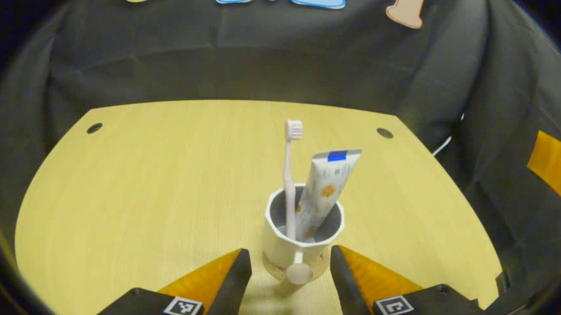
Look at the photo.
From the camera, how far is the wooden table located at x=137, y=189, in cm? 32.4cm
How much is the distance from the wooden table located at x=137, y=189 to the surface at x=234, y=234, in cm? 21.9cm
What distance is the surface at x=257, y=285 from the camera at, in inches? 9.2in
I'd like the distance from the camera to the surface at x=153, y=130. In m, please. 0.472m
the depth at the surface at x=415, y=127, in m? 0.694m
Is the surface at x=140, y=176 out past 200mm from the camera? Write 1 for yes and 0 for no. 1
